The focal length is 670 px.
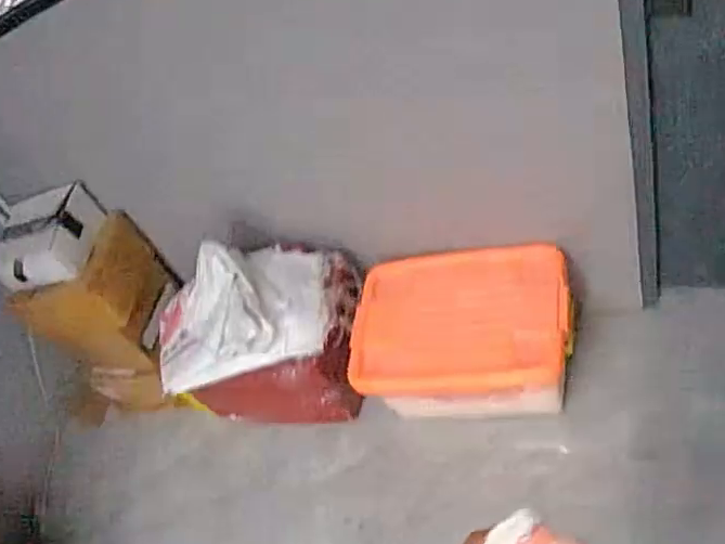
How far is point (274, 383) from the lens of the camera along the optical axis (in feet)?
5.108

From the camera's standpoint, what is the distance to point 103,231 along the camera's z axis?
1694mm

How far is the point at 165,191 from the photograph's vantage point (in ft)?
5.429

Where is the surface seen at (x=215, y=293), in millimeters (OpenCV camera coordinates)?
(-350, 40, 1552)

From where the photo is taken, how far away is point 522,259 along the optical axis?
1482mm

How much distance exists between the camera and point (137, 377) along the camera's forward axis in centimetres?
181.8

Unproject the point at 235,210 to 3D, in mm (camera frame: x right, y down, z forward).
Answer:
(-331, -161, 1681)

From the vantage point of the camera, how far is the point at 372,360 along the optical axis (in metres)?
1.568

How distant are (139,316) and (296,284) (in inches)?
20.48

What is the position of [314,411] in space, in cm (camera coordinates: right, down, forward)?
(-12.1, 32.8, 159.3)

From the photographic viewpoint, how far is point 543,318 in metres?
1.418

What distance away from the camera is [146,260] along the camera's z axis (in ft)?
5.755

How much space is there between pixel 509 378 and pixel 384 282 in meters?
0.379

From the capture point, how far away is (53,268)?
1.699 meters
